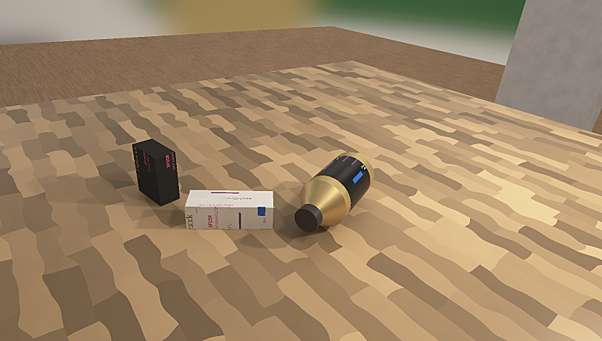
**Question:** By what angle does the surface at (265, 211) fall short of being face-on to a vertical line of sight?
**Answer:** 89 degrees.

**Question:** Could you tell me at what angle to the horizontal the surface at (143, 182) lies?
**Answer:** 90 degrees.

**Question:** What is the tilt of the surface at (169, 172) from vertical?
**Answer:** 0 degrees.

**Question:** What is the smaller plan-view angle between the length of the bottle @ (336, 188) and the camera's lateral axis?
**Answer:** 61 degrees.

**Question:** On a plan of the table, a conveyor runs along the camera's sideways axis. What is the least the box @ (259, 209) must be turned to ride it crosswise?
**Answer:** 84 degrees.

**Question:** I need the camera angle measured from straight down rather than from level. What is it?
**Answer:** 62 degrees.

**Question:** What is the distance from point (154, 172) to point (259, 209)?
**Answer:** 14 cm.

